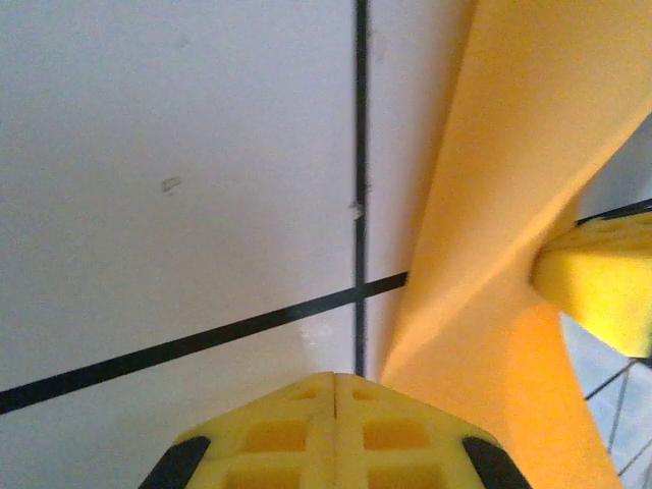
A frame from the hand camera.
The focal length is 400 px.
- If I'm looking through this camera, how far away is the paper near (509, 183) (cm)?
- It's about 12.4 cm away.
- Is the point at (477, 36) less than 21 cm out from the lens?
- yep
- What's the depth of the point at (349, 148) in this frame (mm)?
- The camera is 88 mm from the point at (349, 148).
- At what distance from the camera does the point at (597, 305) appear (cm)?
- About 12.9 cm.
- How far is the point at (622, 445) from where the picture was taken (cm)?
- Depth: 26.8 cm.
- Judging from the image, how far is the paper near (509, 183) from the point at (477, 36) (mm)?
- 45 mm or so.
